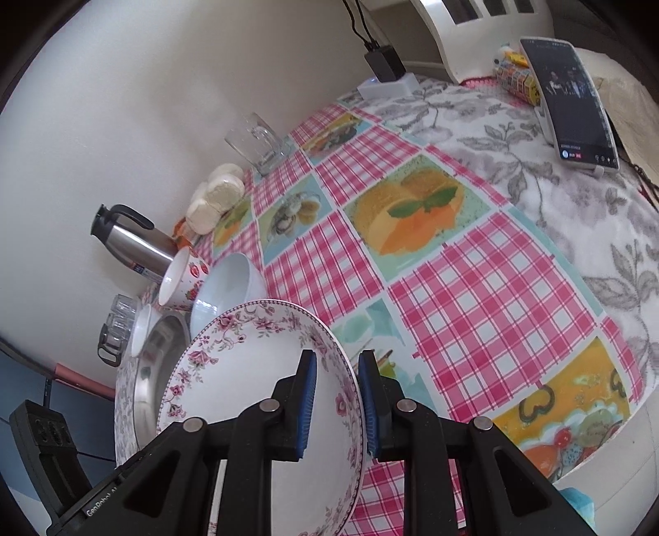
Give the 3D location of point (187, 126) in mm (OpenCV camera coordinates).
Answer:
(-358, -399, 443)

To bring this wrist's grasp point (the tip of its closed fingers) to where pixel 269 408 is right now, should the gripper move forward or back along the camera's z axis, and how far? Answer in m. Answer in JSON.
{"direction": "back", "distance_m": 0.054}

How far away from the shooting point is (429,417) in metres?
0.069

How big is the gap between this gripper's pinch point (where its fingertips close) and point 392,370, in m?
0.064

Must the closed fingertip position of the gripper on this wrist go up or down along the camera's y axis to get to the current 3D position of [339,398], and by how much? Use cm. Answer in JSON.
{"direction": "down", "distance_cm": 2.0}

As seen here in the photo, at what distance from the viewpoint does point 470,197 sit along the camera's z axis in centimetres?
19.2

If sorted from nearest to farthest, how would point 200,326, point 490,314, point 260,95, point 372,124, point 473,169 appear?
point 490,314, point 473,169, point 200,326, point 372,124, point 260,95

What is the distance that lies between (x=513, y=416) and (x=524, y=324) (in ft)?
0.199

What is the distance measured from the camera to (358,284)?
8.79 inches

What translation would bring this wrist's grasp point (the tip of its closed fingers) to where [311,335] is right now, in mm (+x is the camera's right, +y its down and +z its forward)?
(-15, -10, 20)

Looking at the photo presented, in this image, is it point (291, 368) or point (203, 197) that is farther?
point (203, 197)

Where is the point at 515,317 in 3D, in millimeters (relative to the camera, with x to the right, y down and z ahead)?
(122, 18, 138)

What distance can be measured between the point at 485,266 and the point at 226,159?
0.629 meters

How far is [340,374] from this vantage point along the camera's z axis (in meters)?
0.129

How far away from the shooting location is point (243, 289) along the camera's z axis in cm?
27.7

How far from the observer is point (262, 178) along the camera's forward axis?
0.468m

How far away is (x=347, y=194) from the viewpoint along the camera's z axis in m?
0.284

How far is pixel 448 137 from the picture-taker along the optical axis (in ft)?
0.768

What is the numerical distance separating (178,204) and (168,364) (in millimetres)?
475

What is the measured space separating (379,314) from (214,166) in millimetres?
596

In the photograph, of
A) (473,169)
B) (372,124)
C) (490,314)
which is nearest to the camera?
(490,314)

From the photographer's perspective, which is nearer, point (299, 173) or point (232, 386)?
point (232, 386)

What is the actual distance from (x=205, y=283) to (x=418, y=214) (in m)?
0.255

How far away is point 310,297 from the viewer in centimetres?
25.0

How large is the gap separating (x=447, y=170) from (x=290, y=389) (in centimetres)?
24.3

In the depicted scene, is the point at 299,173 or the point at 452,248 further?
the point at 299,173

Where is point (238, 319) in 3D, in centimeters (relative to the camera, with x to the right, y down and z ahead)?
(-7.0, 2.1, 17.6)
